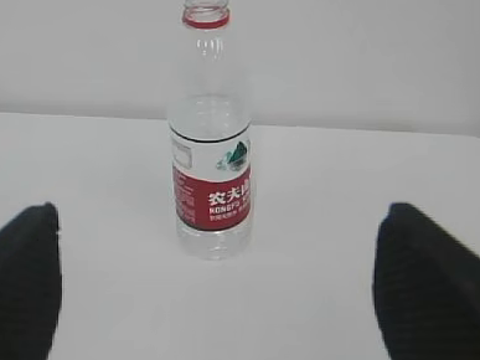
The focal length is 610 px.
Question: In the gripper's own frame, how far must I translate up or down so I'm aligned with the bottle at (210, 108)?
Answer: down: 10.9 cm

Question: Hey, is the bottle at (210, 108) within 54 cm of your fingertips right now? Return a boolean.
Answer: true

